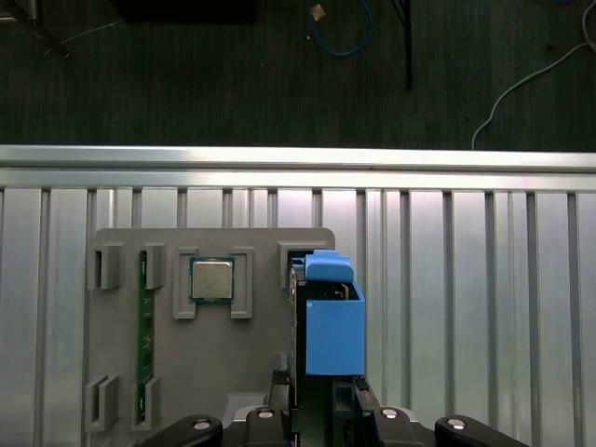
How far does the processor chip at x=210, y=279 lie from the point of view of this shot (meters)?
0.302 m
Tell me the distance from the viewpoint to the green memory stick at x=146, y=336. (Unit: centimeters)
29.8 cm
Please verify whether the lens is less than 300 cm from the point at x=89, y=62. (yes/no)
yes
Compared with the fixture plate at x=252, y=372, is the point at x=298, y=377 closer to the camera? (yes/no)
yes
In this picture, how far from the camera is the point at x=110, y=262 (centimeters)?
29.4 cm
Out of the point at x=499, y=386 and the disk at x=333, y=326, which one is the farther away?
the point at x=499, y=386
